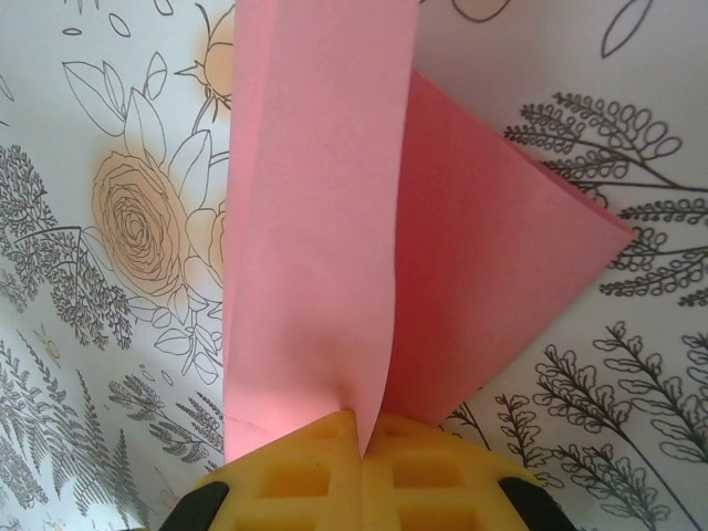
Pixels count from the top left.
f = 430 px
Where do I need to move, side to side and up and down, to be pointing at the paper located at 321,221? Answer in a sentence.
It needs 0.7 centimeters to the left and 4.7 centimeters up.
